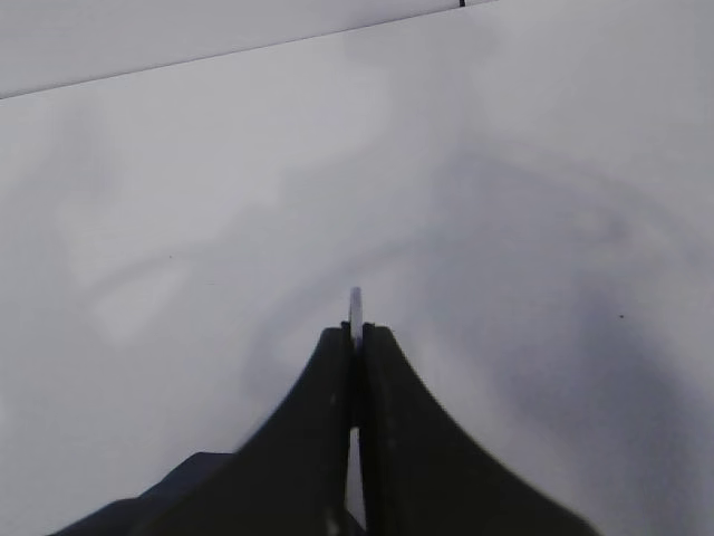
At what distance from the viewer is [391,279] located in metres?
0.299

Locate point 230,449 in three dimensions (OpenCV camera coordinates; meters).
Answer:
(-0.067, 0.104, 0.284)

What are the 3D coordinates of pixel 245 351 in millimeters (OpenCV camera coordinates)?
(-63, 57, 304)

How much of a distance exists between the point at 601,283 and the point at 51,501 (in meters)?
0.311

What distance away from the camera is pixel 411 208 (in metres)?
0.316

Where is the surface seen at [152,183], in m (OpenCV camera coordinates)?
(-0.143, -0.044, 0.380)

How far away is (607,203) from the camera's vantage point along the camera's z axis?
0.284m

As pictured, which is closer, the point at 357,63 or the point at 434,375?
the point at 434,375

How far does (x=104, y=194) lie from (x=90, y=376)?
13.1cm

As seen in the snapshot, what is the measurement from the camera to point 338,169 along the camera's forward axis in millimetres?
341

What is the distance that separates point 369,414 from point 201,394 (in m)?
0.232

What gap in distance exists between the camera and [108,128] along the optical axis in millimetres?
415

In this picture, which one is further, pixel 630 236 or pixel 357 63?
pixel 357 63

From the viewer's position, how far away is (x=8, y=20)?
0.395 meters

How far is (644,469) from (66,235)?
1.213 ft

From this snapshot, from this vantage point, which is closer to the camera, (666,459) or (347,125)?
(666,459)

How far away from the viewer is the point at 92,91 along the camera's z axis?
0.439 m

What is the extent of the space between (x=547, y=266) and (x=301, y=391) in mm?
217

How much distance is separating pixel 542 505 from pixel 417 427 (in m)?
0.022

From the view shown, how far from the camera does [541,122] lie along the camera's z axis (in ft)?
1.033

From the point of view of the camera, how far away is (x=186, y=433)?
295mm
